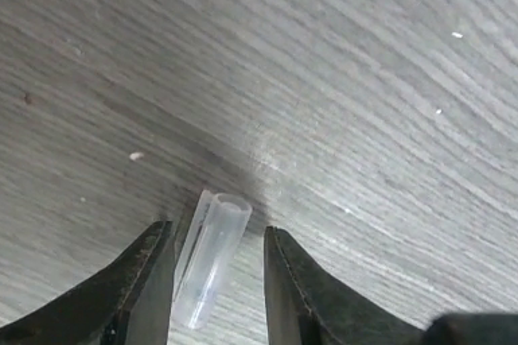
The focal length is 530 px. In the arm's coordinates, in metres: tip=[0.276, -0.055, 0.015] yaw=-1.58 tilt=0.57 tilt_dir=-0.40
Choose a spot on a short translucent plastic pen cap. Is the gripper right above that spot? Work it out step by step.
Short translucent plastic pen cap: at (221, 216)
Spot straight below the gripper: (213, 229)
Gap right in the picture ≈ 0.002 m
Gap up in the picture ≈ 0.004 m
Picture right, in the arm's axes = (cos(yaw), sin(yaw)) = (cos(-1.58), sin(-1.58)) = (-0.009, -1.000)
Picture up, in the arm's axes = (-sin(yaw), cos(yaw)) = (1.000, -0.009)
Move = gap right · picture right + gap up · picture up = 0.002 · (-0.009, -1.000) + 0.004 · (1.000, -0.009) = (0.004, -0.002) m
Target = tip + move = (0.276, -0.055) + (0.004, -0.002) = (0.280, -0.057) m
Distance to move = √(0.004² + (-0.002)²) = 0.004 m
Lined up (within 0.02 m)? 0.004 < 0.02, so yes
